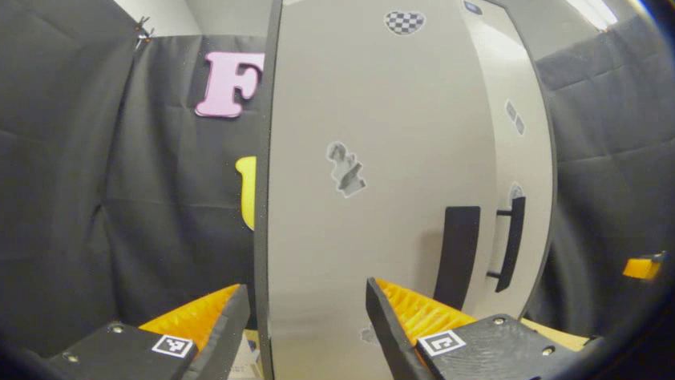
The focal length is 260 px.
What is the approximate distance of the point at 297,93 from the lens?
166 mm

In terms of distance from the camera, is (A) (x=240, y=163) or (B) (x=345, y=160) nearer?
(B) (x=345, y=160)

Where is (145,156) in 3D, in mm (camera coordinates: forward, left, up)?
(405, 383, 64)

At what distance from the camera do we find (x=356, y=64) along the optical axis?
0.155 metres

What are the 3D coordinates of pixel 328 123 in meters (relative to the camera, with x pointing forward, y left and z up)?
(0.162, 0.005, 0.049)

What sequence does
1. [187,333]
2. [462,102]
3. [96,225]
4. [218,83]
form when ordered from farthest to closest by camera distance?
[218,83] → [96,225] → [462,102] → [187,333]

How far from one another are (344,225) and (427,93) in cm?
10.9

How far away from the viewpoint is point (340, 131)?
16.1 centimetres

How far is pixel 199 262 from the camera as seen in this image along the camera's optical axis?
0.434 metres

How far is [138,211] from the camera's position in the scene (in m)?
0.392

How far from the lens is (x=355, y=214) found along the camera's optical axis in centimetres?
16.1

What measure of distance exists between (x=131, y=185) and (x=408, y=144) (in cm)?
50.9

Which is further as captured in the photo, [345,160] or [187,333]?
[345,160]

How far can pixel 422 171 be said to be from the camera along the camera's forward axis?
14.9cm

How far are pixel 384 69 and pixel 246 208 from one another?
40.7 centimetres

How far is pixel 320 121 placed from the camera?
16.3 cm

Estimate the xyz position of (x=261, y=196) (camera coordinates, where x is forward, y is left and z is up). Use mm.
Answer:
(172, 52, -6)

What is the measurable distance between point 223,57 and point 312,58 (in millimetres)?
468

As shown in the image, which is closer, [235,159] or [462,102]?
[462,102]

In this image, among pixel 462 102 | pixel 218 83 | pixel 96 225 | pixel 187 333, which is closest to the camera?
pixel 187 333

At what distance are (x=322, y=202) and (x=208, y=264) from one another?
400 mm

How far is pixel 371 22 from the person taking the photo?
149 millimetres

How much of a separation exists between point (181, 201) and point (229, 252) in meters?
0.148
